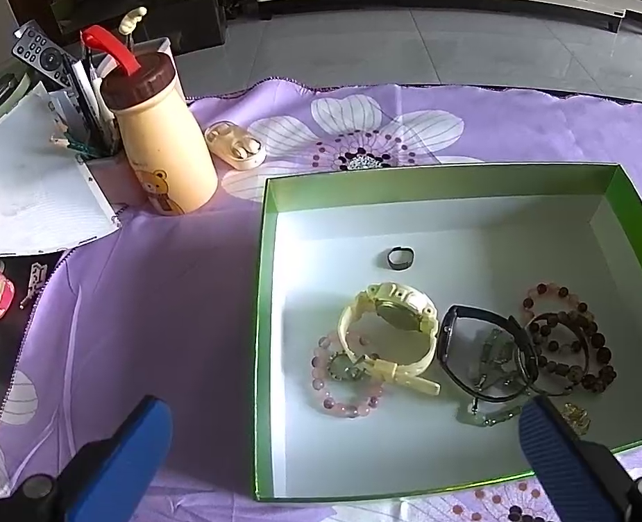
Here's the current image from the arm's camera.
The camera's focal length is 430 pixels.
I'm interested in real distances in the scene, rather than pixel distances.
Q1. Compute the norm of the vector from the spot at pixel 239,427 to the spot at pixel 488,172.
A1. 24.7cm

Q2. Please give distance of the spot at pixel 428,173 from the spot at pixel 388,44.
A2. 135.6cm

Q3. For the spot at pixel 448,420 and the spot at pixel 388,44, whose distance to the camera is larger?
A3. the spot at pixel 388,44

